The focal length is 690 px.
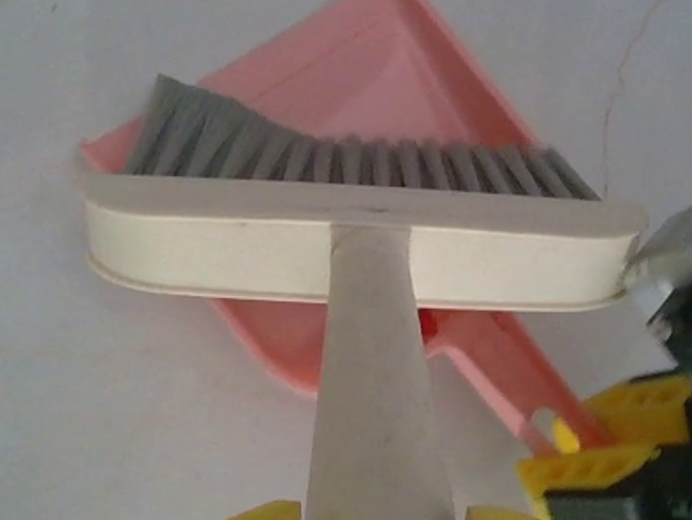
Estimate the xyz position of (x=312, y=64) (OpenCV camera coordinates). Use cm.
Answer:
(-1.3, -7.6, 27.2)

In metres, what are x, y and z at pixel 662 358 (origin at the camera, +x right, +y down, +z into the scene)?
(0.156, 0.049, 0.331)

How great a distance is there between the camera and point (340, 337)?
0.137 meters

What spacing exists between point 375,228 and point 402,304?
0.036 meters

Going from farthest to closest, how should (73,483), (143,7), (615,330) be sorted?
(615,330) > (143,7) > (73,483)

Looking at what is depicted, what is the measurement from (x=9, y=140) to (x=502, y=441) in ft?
0.711

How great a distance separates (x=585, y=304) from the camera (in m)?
0.186

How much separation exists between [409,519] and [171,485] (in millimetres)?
165

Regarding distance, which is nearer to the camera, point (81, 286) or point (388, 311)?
point (388, 311)

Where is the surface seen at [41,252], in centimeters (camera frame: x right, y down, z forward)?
(-9.7, -0.2, 22.5)

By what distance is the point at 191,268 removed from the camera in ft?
0.605

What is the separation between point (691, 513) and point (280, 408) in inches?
5.43

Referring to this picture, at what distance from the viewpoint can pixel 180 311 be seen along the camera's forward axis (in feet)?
0.791

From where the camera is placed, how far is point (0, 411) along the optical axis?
215 mm

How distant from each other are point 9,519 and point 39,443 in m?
0.024

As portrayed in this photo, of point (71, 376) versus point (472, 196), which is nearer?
point (472, 196)

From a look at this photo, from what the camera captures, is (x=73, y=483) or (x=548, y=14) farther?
(x=548, y=14)

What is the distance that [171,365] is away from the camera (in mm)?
238

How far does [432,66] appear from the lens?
0.292 m

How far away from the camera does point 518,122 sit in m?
0.294

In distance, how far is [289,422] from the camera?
0.252 metres

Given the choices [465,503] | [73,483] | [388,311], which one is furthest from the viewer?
[465,503]

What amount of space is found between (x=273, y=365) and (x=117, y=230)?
3.40 inches
